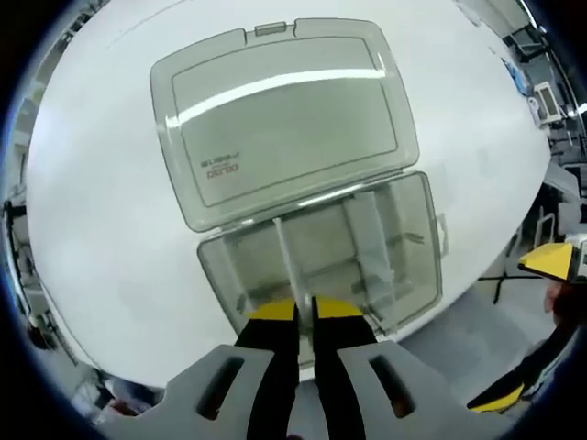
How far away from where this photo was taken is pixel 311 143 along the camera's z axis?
11.5 centimetres

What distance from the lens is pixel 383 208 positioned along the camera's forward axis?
16.6cm

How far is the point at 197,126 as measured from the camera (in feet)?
0.317

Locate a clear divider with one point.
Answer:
(290, 266)

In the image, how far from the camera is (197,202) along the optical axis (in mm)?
106

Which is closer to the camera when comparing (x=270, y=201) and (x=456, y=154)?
(x=270, y=201)

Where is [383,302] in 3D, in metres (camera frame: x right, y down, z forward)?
(0.063, 0.068, 0.128)

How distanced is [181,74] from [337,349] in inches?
6.56

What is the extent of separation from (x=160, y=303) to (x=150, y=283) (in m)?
0.023

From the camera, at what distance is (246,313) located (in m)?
0.136

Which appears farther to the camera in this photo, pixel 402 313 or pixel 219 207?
pixel 402 313

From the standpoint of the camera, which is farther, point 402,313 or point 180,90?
point 402,313

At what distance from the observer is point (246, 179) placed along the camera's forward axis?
0.371ft

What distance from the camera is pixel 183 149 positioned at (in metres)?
0.097

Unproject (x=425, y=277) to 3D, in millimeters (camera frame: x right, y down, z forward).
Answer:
(110, 56, 141)

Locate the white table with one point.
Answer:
(101, 211)

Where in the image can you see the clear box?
(417,266)

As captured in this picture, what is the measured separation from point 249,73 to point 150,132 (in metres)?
0.122

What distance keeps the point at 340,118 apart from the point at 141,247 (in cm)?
20.5

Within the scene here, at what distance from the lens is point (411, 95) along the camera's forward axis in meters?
0.166
